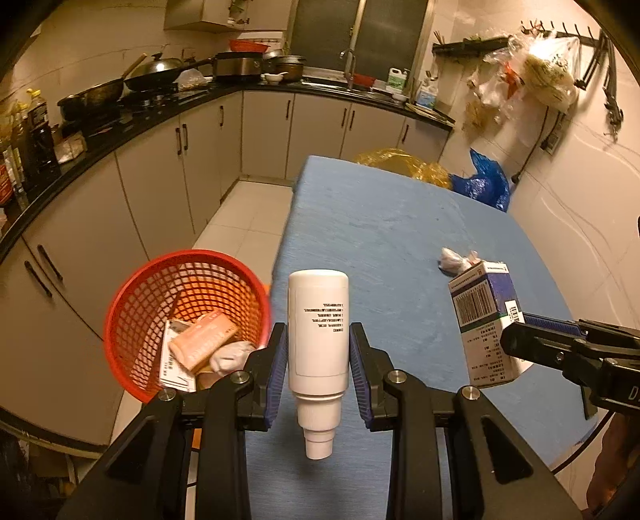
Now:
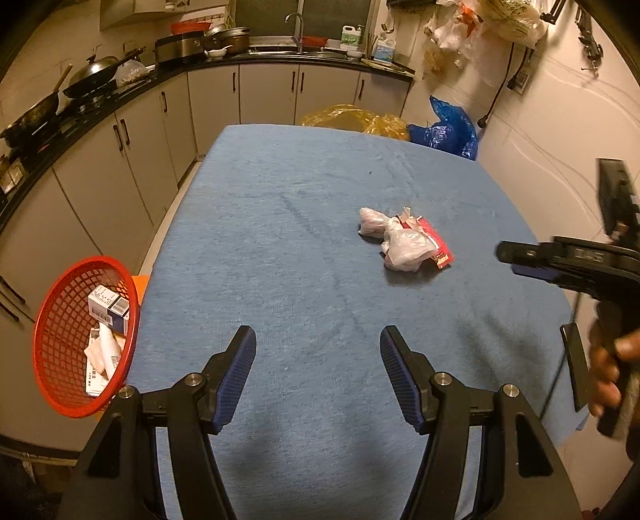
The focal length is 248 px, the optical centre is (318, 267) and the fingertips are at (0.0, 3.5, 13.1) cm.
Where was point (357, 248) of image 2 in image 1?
[439, 279]
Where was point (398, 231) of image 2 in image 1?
[470, 268]
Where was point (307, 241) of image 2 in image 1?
[403, 268]
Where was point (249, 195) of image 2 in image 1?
[350, 223]
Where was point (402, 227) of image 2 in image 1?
[471, 266]
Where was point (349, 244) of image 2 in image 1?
[433, 275]
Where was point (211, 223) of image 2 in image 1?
[324, 241]
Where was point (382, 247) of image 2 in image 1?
[458, 280]
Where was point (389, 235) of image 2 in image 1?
[463, 271]
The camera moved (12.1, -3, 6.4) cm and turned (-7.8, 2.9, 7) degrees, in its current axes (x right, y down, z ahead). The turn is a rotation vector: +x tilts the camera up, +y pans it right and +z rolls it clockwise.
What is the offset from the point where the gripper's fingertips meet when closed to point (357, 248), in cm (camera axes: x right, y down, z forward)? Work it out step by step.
Same point in image 1: (439, 279)
Lens distortion: too large to triangulate
Estimated depth: about 30.0 cm
Right of the camera = (x - centre x) * depth / focal length = (357 - 318) * 30.0 / 248 = 4.7 cm
Down from the camera = (y - centre y) * depth / focal length = (248 - 267) * 30.0 / 248 = -2.3 cm
Offset = (right, down, depth) - fingertips = (4.7, -2.3, 30.0) - (0.0, 3.5, 13.1) = (4.7, -5.8, 16.9) cm
Would closing now pinch that exact spot? no
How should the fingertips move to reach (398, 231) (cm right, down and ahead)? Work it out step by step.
Same point in image 1: (470, 268)
Lens distortion: too large to triangulate
Estimated depth: about 27.4 cm
Right of the camera: about 9.3 cm
Down from the camera: about -4.2 cm
Offset = (right, down, depth) - fingertips = (9.3, -4.2, 27.4) - (0.0, 3.5, 13.1) = (9.3, -7.7, 14.3) cm
Would closing now pinch that exact spot? no
